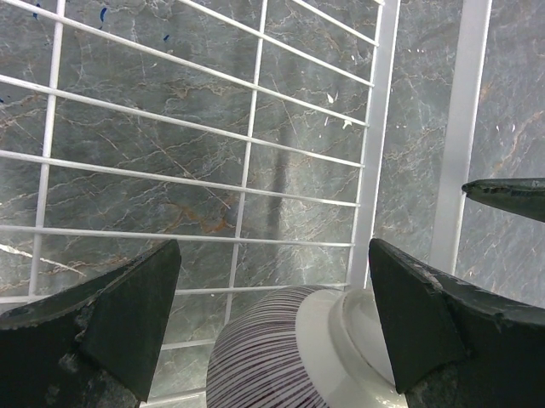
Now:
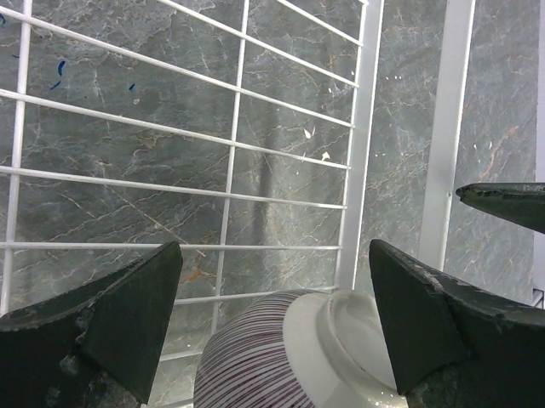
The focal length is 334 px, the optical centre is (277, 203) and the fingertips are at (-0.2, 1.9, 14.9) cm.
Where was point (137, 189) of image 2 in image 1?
[168, 137]
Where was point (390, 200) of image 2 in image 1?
[410, 173]
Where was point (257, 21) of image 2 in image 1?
out of view
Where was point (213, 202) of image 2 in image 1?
[239, 156]
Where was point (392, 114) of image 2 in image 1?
[413, 87]
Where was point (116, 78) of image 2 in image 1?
[152, 28]
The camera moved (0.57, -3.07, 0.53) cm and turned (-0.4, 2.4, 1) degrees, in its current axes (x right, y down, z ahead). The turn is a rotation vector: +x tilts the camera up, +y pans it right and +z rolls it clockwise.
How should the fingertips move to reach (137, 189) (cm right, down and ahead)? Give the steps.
In image 1: (168, 137)
Lens distortion: small
Corrected for the turn = (168, 137) rotated by (0.4, -2.4, -1) degrees = (151, 136)
Shift in y = 136 - 189 = -53 px
Pixels from centre = 136 - 203 = -67 px
Depth = (focal length * move down - pixels from centre * move ahead) / shift = (334 * (-3.07) - (-67) * 0.53) / (-53) = (-1025.38 - (-35.51)) / (-53) = -989.87 / (-53) = 18.7 cm
Right of the camera = (x - centre x) * depth / focal length = (137 - 277) * 18.7 / 334 = -7.8 cm
Down from the camera = (y - centre y) * depth / focal length = (189 - 203) * 18.7 / 334 = -0.8 cm
Offset = (right, down, depth) - fingertips = (-7.8, -0.8, 18.7) - (-0.2, 1.9, 14.9) = (-7.6, -2.7, 3.8) cm
If I closed now, would that point be between the fingertips? no
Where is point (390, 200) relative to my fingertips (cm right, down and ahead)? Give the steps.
In image 1: (410, 173)
Lens distortion: small
Corrected for the turn = (410, 173) rotated by (0.4, -2.4, -1) degrees = (394, 169)
Shift in y = 169 - 200 = -31 px
Pixels from centre = 169 - 203 = -34 px
Depth = (focal length * move down - pixels from centre * move ahead) / shift = (334 * (-3.07) - (-34) * 0.53) / (-31) = (-1025.38 - (-18.02)) / (-31) = -1007.36 / (-31) = 32.5 cm
Right of the camera = (x - centre x) * depth / focal length = (390 - 277) * 32.5 / 334 = 11.0 cm
Down from the camera = (y - centre y) * depth / focal length = (200 - 203) * 32.5 / 334 = -0.3 cm
Offset = (right, down, depth) - fingertips = (11.0, -0.3, 32.5) - (-0.2, 1.9, 14.9) = (11.2, -2.2, 17.6) cm
If I closed now, would that point be between the fingertips? no
